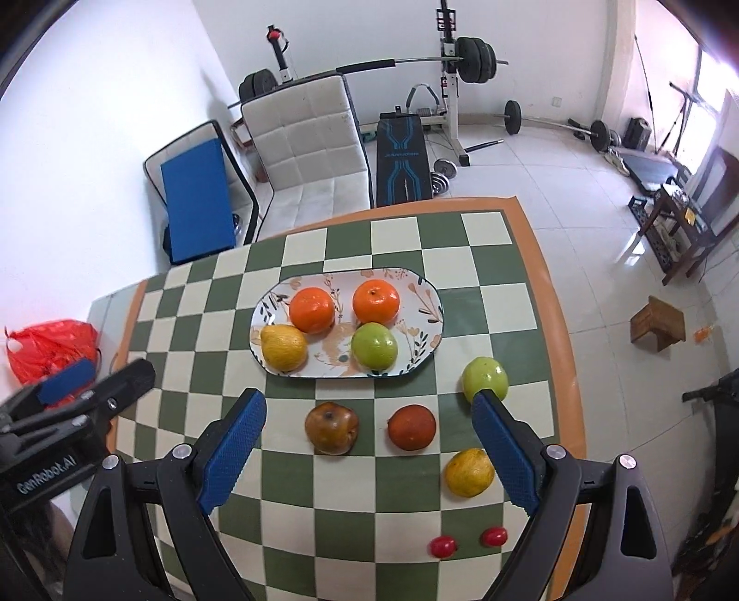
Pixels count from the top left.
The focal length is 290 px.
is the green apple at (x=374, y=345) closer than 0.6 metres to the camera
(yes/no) yes
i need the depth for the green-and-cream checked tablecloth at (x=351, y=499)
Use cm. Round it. 30 centimetres
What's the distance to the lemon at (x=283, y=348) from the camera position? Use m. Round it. 0.34 metres
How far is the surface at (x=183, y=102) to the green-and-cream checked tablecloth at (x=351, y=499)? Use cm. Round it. 183 centimetres
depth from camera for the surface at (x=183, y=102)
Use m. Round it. 0.98 metres
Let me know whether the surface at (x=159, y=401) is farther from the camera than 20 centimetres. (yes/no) yes
